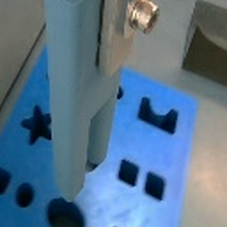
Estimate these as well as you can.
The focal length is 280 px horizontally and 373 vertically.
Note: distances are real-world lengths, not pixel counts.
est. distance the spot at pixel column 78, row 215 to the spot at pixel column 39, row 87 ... 14.1 cm
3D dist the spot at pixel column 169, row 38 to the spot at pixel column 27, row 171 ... 32.2 cm
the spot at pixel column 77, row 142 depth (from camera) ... 17.9 cm
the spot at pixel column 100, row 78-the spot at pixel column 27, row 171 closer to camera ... The spot at pixel column 100, row 78
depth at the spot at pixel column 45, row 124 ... 37.7 cm
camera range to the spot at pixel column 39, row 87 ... 37.7 cm
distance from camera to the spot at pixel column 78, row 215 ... 32.8 cm
